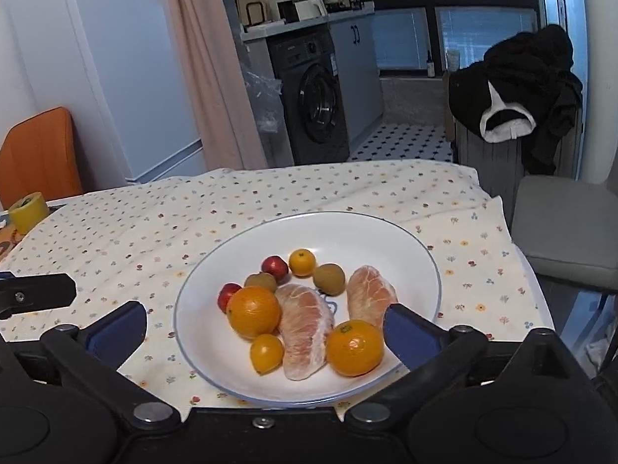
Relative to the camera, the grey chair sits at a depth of 657 millimeters.
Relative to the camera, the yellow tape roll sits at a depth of 586 millimeters.
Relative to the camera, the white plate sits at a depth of 314 millimeters.
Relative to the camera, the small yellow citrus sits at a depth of 245 millimeters.
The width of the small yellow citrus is 24 millimeters.
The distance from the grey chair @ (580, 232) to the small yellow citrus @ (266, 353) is 876 millimeters.
